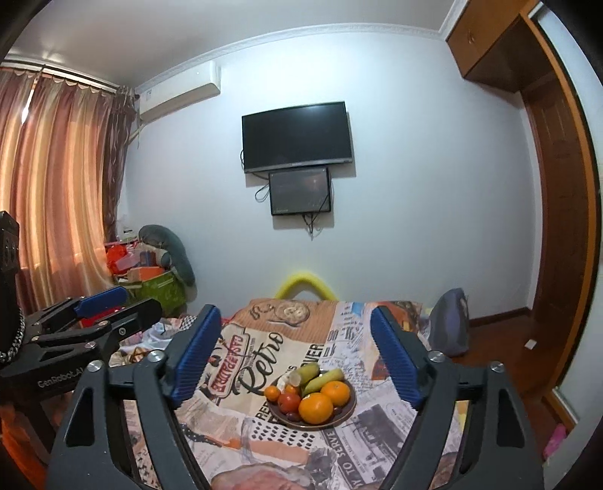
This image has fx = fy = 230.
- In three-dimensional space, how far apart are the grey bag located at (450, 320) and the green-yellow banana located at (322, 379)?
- around 123.5 centimetres
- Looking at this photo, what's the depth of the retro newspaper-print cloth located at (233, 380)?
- around 49.5 centimetres
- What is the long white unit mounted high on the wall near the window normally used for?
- It is an air conditioner, used to cool or heat the room.
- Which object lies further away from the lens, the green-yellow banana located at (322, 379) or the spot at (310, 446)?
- the green-yellow banana located at (322, 379)
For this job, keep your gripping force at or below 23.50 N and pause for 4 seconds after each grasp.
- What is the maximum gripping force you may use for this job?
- 23.50 N
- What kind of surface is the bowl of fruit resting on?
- It is resting on a cloth printed with a newspaper-style pattern.
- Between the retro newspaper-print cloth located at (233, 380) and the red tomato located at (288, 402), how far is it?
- around 18.5 centimetres
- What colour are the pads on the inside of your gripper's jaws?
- Blue
